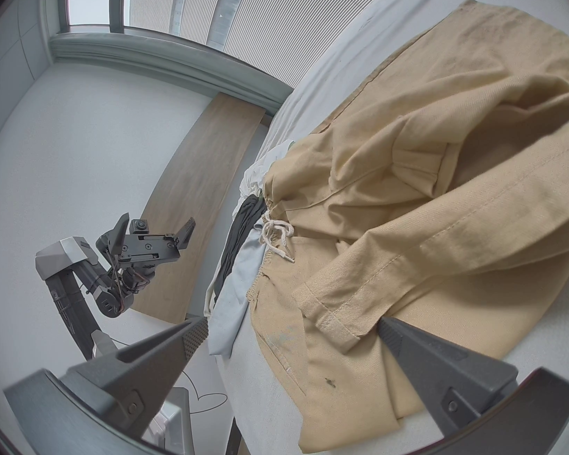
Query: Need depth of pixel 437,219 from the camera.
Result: The depth is 6.5 centimetres.
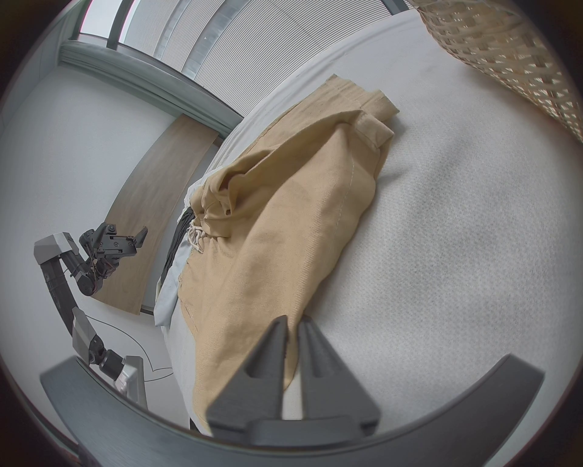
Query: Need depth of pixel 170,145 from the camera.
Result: The depth is 90.2 centimetres.
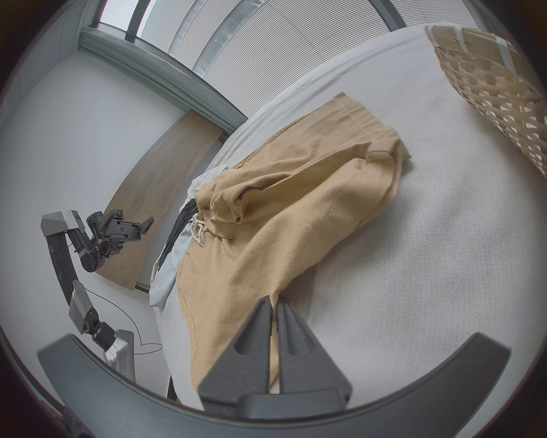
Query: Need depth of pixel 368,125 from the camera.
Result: The depth is 12.5 centimetres.
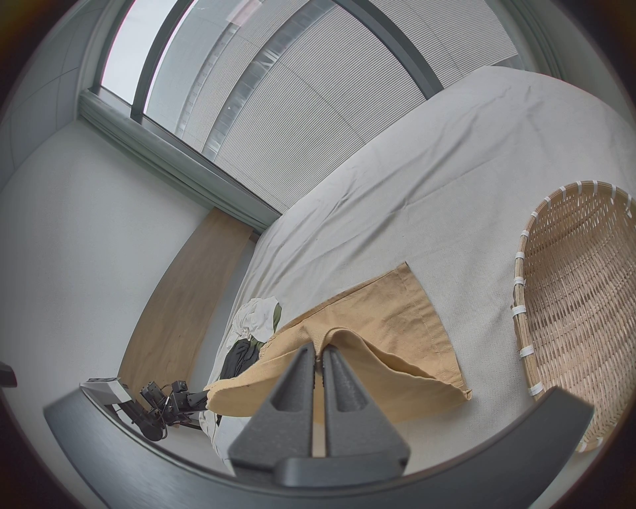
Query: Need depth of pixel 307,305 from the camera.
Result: The depth is 46.4 centimetres.
